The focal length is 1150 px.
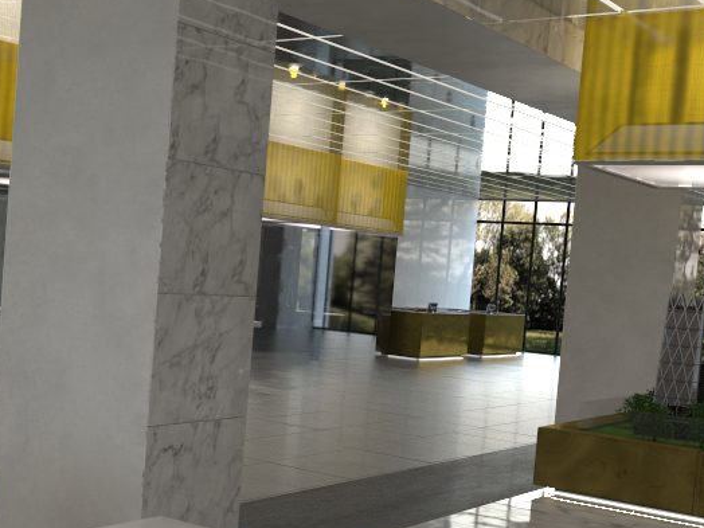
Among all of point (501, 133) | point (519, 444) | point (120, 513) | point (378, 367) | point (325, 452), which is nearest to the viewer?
point (120, 513)

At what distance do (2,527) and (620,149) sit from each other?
29.9ft

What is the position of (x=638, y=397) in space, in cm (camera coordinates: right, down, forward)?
(364, 180, 1702)

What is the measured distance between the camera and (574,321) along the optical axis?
2137 centimetres

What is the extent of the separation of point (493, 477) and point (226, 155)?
28.7 feet

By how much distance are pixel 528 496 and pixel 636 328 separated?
20.6ft

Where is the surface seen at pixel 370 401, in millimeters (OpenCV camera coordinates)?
(311, 2825, 24649)

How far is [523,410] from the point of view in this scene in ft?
85.0

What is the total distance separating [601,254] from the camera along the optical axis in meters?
21.2

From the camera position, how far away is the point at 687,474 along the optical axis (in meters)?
15.0

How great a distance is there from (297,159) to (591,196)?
1178cm

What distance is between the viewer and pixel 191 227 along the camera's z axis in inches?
346

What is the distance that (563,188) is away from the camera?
138 ft

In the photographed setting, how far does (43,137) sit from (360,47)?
9.17 m

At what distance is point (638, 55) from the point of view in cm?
1509

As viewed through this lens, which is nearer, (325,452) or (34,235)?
(34,235)

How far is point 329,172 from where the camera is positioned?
33.3m

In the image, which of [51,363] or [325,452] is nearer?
[51,363]

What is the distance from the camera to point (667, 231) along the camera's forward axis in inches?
819

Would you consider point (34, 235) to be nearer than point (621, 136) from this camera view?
Yes

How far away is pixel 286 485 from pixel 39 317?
582 centimetres

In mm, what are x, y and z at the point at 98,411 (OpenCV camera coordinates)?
(-1900, 1138, 8683)

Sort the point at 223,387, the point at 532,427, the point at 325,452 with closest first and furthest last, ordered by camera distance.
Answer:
the point at 223,387 < the point at 325,452 < the point at 532,427
